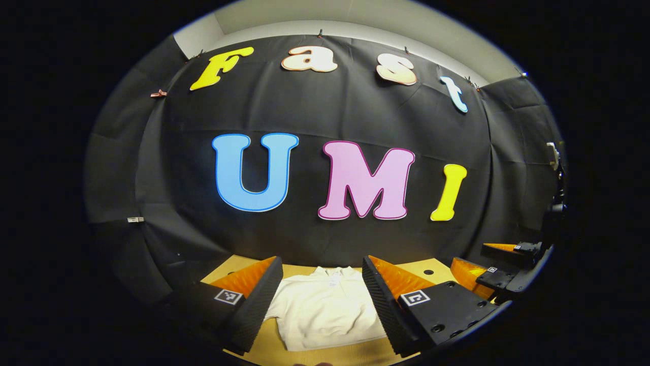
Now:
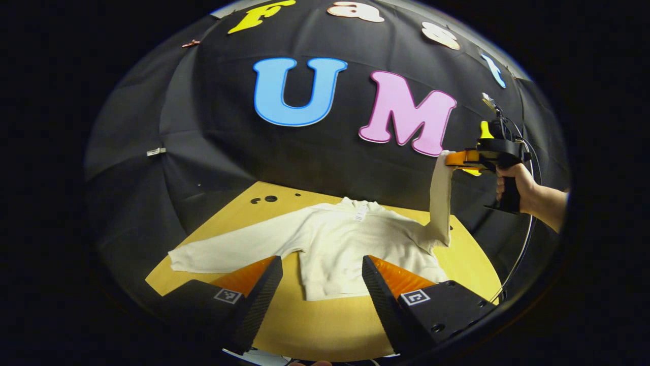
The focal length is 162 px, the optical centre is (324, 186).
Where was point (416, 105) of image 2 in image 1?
[372, 173]
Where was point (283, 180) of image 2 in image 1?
[255, 254]
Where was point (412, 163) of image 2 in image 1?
[376, 229]
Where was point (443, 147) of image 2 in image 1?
[406, 207]
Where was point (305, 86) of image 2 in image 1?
[262, 167]
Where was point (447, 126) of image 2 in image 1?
[408, 185]
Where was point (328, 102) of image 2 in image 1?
[285, 186]
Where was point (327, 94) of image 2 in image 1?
[282, 177]
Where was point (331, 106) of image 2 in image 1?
[288, 189]
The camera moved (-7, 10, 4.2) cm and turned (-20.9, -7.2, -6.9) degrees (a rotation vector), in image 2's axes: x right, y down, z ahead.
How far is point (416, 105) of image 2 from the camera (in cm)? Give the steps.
Same point in image 1: (372, 173)
Lens distortion: too large to triangulate
Depth ≈ 43.9 cm
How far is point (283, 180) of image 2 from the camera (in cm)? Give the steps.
Same point in image 1: (255, 254)
Lens distortion: too large to triangulate
Depth ≈ 72.8 cm
